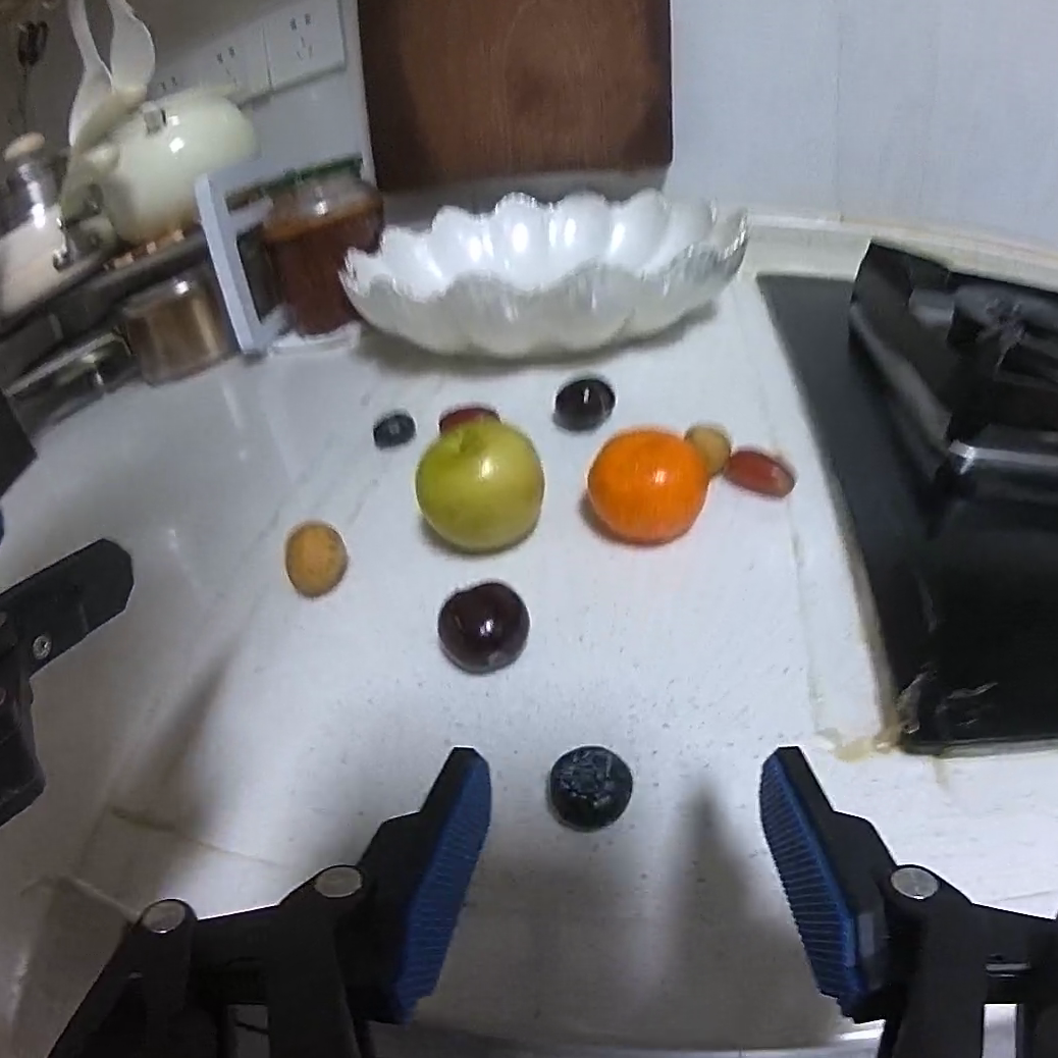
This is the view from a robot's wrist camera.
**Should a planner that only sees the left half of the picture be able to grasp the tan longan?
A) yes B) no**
A)

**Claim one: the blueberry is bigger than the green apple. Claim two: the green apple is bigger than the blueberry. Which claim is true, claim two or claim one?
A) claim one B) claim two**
B)

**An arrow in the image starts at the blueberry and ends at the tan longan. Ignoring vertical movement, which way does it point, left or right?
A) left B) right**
A)

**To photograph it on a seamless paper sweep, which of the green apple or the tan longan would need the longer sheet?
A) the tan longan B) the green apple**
B)

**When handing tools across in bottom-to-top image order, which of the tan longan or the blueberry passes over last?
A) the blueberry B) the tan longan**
B)

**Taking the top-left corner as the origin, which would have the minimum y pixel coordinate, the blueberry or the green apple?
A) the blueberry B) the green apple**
B)

